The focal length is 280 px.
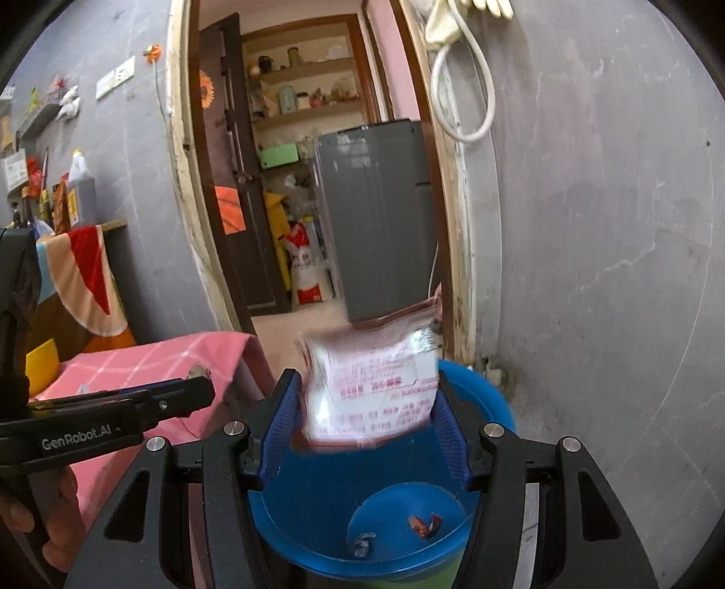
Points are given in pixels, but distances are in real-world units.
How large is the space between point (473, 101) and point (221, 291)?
0.869 meters

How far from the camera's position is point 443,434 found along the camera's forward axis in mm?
89

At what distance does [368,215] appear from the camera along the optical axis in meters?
1.025

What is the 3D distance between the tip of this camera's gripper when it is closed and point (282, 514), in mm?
200

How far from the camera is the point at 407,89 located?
1099mm

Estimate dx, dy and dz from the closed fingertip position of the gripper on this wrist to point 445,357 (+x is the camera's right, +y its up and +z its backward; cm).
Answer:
(32.0, -17.0, -87.0)

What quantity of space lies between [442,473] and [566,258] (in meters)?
0.483

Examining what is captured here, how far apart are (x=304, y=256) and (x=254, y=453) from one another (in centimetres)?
154.5

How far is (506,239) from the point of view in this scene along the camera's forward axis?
0.688 m

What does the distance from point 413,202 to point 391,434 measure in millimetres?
1055

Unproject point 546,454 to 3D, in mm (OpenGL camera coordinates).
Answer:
(60, -49, -64)

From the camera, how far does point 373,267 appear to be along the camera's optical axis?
3.633 feet

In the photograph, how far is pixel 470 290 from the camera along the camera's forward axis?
2.552 feet

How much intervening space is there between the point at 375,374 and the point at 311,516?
300 millimetres

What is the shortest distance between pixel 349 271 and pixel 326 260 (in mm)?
564

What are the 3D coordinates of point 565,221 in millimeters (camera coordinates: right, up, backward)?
(420, 165, -435)

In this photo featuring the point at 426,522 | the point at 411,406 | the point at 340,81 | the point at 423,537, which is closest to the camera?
the point at 411,406

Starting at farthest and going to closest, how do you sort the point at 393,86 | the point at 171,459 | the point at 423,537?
the point at 393,86 → the point at 423,537 → the point at 171,459

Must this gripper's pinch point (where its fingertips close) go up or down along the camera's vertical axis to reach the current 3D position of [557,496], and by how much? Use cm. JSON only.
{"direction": "down", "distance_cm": 1.9}

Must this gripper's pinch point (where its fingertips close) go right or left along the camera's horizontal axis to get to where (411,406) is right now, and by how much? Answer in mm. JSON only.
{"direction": "right", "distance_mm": 19}

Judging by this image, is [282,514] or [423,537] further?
[423,537]

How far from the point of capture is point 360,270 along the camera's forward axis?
110.2 centimetres

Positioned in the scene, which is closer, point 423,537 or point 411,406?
point 411,406

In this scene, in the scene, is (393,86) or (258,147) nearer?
(393,86)

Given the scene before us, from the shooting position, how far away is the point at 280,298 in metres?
1.565

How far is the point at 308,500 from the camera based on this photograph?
0.291 meters

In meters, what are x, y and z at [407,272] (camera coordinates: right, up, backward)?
(0.198, 0.123, -1.137)
